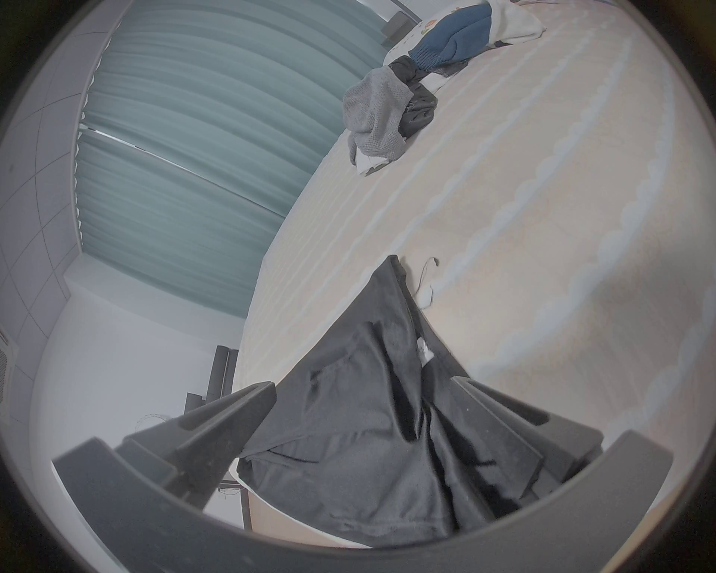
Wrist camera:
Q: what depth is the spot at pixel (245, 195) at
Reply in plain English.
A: Approximately 133.3 cm.
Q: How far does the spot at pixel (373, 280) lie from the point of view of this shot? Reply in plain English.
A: It's 20.3 cm away.
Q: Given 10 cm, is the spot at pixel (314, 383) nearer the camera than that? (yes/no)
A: no
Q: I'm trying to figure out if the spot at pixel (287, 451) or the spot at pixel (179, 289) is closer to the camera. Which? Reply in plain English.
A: Pretty sure it's the spot at pixel (287, 451).
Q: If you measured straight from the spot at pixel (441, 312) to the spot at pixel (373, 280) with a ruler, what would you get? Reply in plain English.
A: Best guess: 8.0 cm.
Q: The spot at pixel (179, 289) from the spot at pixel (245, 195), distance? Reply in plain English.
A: Best guess: 144.7 cm.
